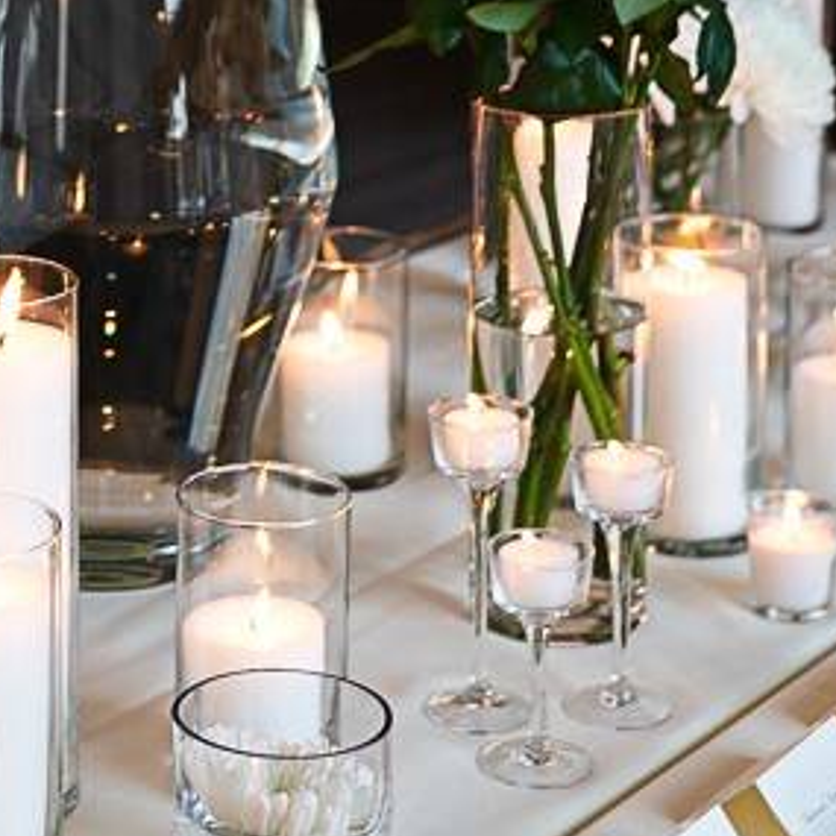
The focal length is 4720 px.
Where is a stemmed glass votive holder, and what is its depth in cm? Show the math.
Pixel: (482, 476)
Endpoints: (476, 734), (479, 394)
Size in pixels = sqrt((479 - 476)**2 + (734 - 394)**2) = 340 px
Real size ~ 16.2 cm
Distance = focal length * real size / size in pixels = 4720 * 16.2 / 340 = 224.9 cm
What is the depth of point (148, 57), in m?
2.407
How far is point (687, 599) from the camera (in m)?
2.422
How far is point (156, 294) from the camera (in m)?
2.445
